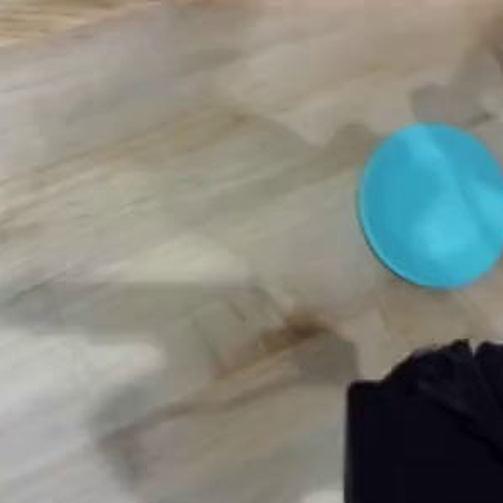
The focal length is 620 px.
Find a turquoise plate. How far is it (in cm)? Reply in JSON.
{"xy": [436, 202], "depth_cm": 42.6}
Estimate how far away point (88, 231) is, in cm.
36.1
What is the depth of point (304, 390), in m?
0.393
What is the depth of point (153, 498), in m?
0.362
